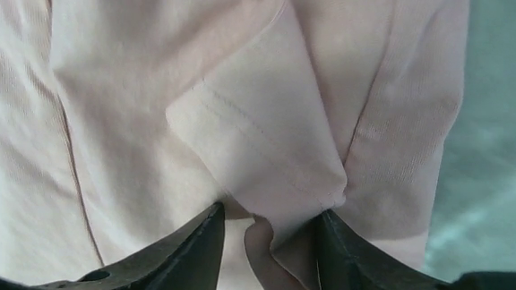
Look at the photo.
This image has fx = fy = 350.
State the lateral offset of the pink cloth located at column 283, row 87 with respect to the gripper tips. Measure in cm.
right by 0.6

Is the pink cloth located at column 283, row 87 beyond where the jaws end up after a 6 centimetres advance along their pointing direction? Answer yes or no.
no

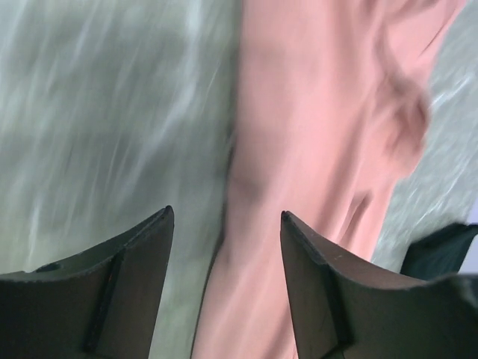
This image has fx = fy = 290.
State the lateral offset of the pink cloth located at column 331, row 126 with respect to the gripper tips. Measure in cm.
right by 7.7

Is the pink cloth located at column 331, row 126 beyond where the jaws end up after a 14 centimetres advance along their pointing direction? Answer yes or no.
no

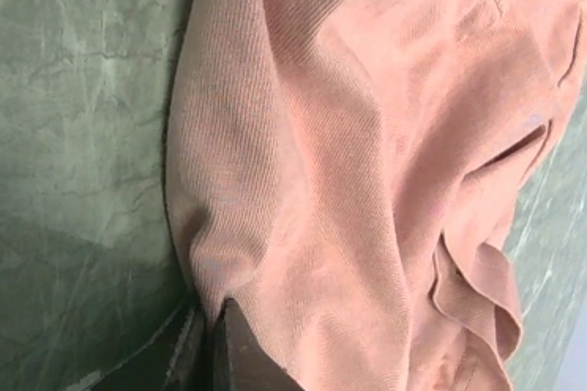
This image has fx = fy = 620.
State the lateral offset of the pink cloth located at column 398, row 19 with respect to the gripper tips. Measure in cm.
right by 4.4

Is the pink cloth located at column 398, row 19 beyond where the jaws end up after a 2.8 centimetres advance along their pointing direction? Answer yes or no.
yes

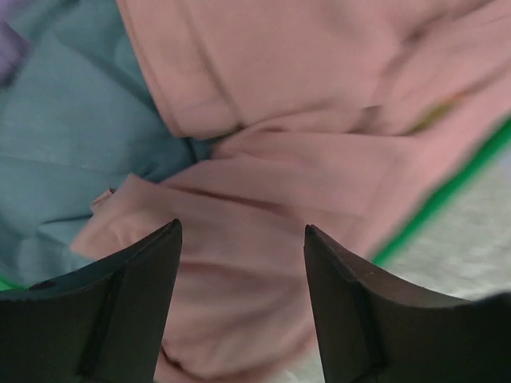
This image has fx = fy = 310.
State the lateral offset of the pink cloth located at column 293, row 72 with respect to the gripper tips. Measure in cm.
right by 2.4

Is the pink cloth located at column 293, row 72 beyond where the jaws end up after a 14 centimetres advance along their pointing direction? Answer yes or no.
no

